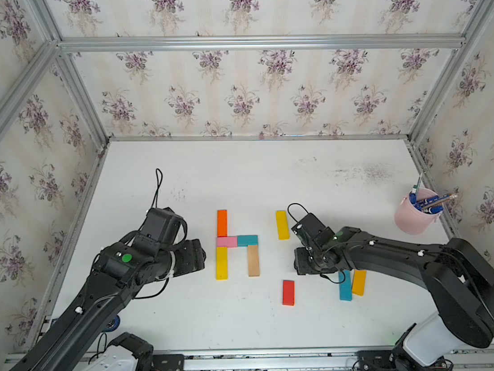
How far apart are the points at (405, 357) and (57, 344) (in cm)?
62.5
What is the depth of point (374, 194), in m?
1.092
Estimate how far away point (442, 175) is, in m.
1.126
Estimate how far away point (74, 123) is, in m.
1.092
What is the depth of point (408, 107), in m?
1.188
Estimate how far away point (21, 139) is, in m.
0.862
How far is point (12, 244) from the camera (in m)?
0.804
